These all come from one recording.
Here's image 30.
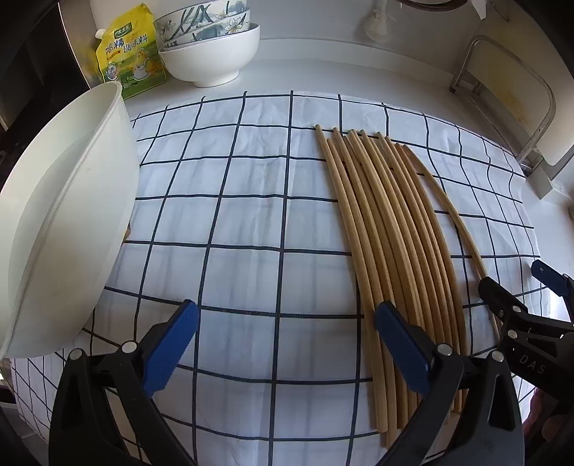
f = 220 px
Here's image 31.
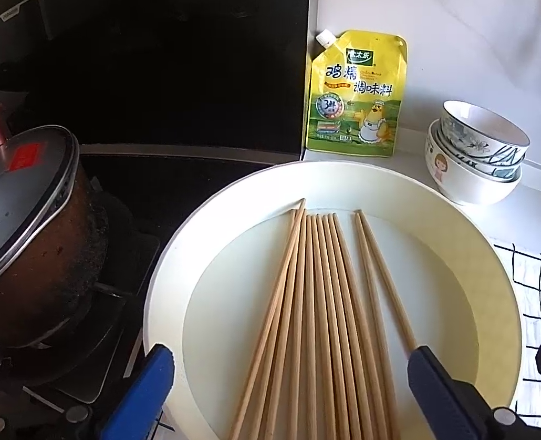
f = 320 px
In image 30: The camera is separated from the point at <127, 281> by 12.5cm.
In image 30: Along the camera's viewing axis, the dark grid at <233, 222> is 14.2cm out.
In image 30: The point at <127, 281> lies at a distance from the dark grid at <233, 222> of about 9.0cm.
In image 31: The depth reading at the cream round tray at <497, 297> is 22.1cm.
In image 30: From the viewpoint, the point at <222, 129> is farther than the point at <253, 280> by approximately 5.1cm.
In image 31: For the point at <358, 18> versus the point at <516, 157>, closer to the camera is the point at <516, 157>.
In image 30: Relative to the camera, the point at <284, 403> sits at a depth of 9.7cm.
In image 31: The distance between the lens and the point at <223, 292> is 27.4cm.
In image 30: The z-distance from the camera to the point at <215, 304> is 12.0cm.
